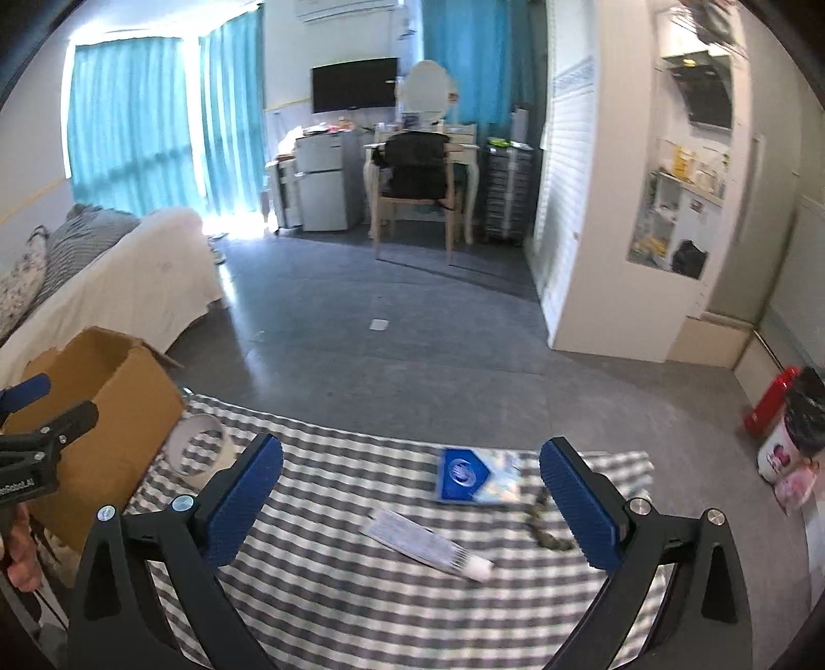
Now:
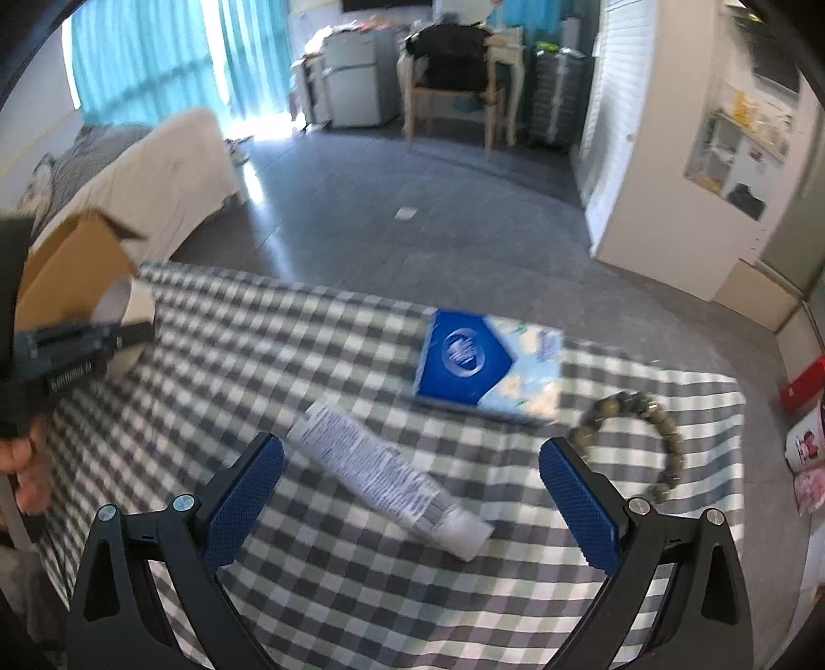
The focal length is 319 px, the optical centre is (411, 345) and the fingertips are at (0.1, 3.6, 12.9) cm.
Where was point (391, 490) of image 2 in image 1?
[433, 551]
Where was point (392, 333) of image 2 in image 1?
[416, 463]
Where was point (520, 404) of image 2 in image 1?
[496, 496]
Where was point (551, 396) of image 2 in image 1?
[513, 489]
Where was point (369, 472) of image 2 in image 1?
[418, 545]
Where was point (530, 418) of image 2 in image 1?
[503, 503]
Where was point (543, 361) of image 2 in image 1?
[507, 470]
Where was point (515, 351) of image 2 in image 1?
[491, 467]
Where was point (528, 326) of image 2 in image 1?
[498, 451]
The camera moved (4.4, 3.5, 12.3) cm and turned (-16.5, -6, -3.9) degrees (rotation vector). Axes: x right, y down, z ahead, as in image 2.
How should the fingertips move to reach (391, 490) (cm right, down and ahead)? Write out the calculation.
In image 1: (433, 551)
Lens distortion: noticeable, but triangulation still works here
Without the rotation = (433, 551) rotated by (16.5, 6, 3.9) degrees = (453, 442)
Parallax in x = 453 - 391 = 62 px
Pixels from centre = 453 - 411 = 42 px
Depth = (focal length * move right - pixels from centre * move ahead) / parallax = (319 * 4.4 - 42 * 12.3) / 62 = (1403.6 - 516.6) / 62 = 887 / 62 = 14.3 cm
Right of the camera ≈ -1.0 cm
Down from the camera ≈ 6.9 cm
Offset = (right, down, depth) - fingertips = (-1.0, 6.9, 14.3) - (0.1, 3.6, 12.9) = (-1.1, 3.3, 1.4) cm
Between the fingers? no
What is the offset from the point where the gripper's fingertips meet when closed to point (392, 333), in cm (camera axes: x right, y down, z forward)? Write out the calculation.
In image 1: (416, 463)
Lens distortion: small
Without the rotation = (416, 463) rotated by (16.5, 6, 3.9) degrees = (444, 368)
Parallax in x = 444 - 392 = 52 px
Pixels from centre = 444 - 411 = 33 px
Depth = (focal length * move right - pixels from centre * move ahead) / parallax = (319 * 4.4 - 33 * 12.3) / 52 = (1403.6 - 405.9) / 52 = 997.7 / 52 = 19.2 cm
Right of the camera = (x - centre x) * depth / focal length = (392 - 411) * 19.2 / 319 = -1.1 cm
Down from the camera = (y - centre y) * depth / focal length = (333 - 345) * 19.2 / 319 = -0.7 cm
Offset = (right, down, depth) - fingertips = (-1.1, -0.7, 19.2) - (0.1, 3.6, 12.9) = (-1.2, -4.3, 6.3) cm
Between the fingers? no
